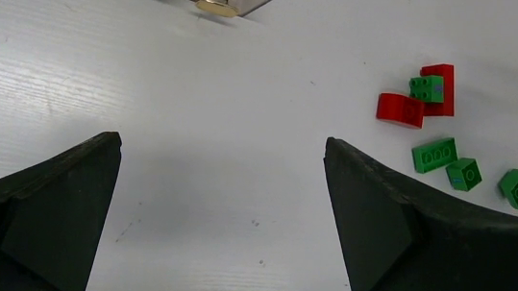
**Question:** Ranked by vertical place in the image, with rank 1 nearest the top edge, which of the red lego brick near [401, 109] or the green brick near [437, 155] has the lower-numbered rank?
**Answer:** The red lego brick

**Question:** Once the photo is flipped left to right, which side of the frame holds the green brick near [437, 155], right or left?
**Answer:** Left

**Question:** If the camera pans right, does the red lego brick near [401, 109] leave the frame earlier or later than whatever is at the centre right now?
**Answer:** Later

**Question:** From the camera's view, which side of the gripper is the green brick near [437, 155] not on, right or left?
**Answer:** Left

